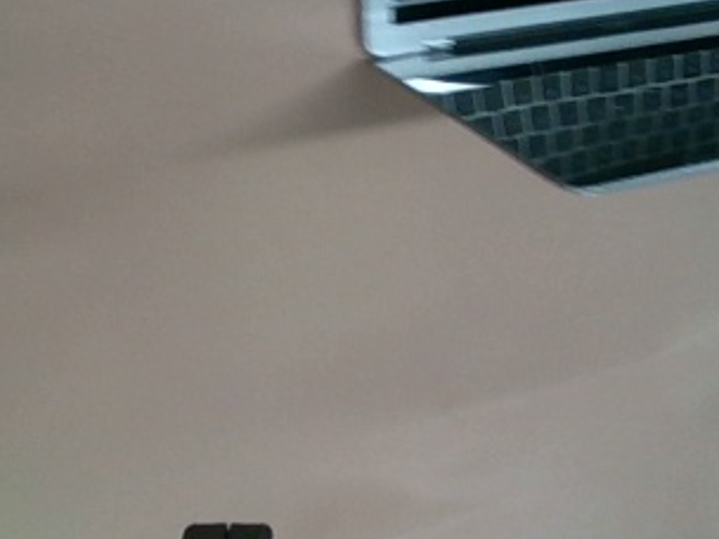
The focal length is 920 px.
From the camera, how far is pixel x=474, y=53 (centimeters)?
~50.2 cm
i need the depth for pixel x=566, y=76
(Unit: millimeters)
~449 mm
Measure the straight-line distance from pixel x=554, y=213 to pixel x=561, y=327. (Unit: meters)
~0.092 m
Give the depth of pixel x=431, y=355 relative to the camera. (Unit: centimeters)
~61.4 cm
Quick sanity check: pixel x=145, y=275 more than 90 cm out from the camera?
no
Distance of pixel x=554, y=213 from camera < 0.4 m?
no
